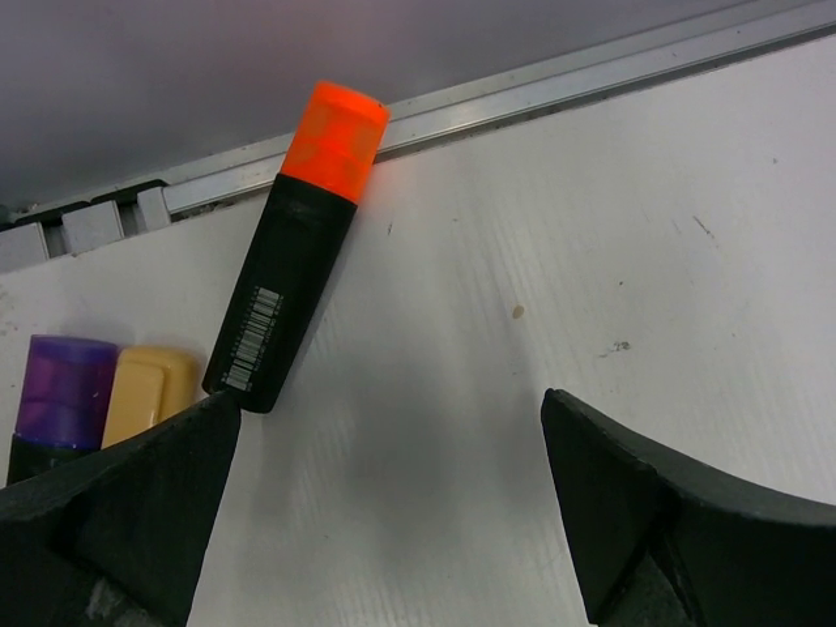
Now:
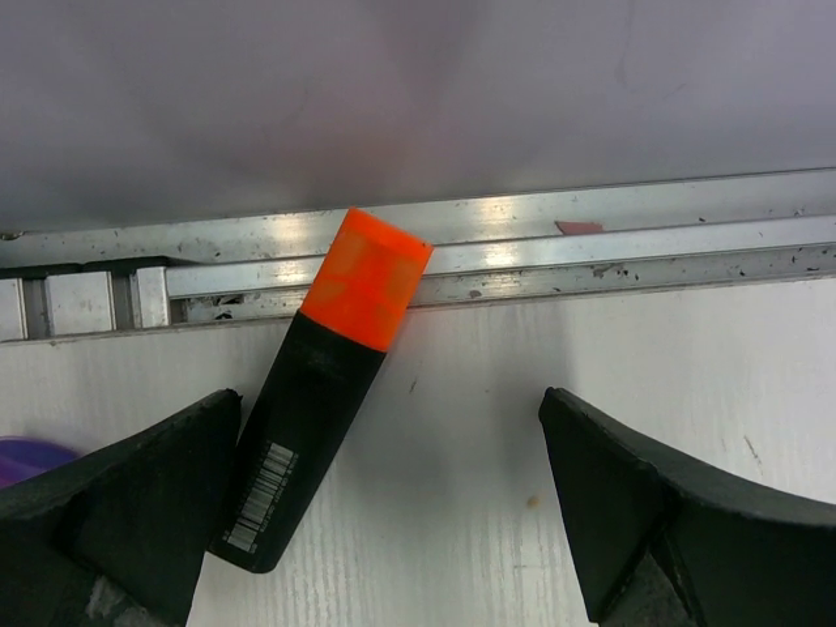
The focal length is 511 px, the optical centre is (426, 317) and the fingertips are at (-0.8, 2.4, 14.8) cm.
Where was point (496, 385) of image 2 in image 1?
[462, 213]
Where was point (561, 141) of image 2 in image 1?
out of view
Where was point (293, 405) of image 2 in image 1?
[277, 251]
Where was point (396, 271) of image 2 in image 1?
[359, 131]
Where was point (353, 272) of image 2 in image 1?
[322, 135]
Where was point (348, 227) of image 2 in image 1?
[315, 98]
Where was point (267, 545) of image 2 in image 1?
[261, 384]
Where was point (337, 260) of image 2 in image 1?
[308, 127]
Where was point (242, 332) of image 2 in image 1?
[232, 212]
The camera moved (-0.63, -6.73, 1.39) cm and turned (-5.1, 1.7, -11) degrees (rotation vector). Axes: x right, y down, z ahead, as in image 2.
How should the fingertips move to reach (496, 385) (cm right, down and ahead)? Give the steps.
Same point in image 1: (462, 213)
Lens distortion: small
With the camera's turn undone = (462, 213) rotated by (5.1, -1.7, 11) degrees = (471, 173)
Parallax in y = 173 - 385 = -212 px
Pixels from centre = 173 - 317 = -144 px
Depth = (focal length · move down - pixels from centre · move ahead) / parallax = (511 · (-6.73) - (-144) · 1.39) / (-212) = (-3439.03 - (-200.16)) / (-212) = -3238.87 / (-212) = 15.3 cm
Right of the camera = (x - centre x) · depth / focal length = (496 - 426) · 15.3 / 511 = 2.1 cm
Down from the camera = (y - centre y) · depth / focal length = (385 - 317) · 15.3 / 511 = 2.0 cm
Offset = (right, down, depth) - fingertips = (2.1, 2.0, 15.3) - (-0.8, 2.4, 14.8) = (2.9, -0.4, 0.5) cm
Is that point where the fingertips would close? maybe
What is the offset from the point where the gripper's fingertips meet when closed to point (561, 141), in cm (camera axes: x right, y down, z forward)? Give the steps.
Same point in image 1: out of view, so can't triangulate
Estimated depth ≈ 14.0 cm
Right of the camera = (x - centre x) · depth / focal length = (561 - 426) · 14.0 / 511 = 3.7 cm
Down from the camera = (y - centre y) · depth / focal length = (141 - 317) · 14.0 / 511 = -4.8 cm
Offset = (right, down, depth) - fingertips = (3.7, -4.8, 14.0) - (-0.8, 2.4, 14.8) = (4.5, -7.2, -0.8) cm
Is that point where the fingertips would close? no
